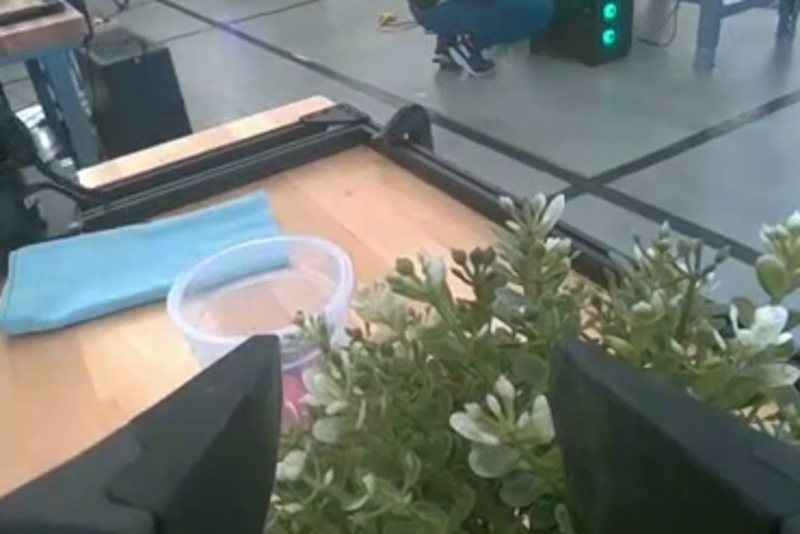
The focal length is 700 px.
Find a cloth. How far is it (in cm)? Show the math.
Position in the image: (139, 256)
Endpoints: (0, 297), (280, 232)
Size in the image = √((280 - 0)² + (297 - 232)²) = 287 px
Actual size ≈ 22.8 cm
Depth = focal length × actual size / size in the image = 700 × 22.8 / 287 = 55.6 cm
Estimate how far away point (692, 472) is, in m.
0.068
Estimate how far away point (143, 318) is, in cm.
53.0
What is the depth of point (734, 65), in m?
3.010
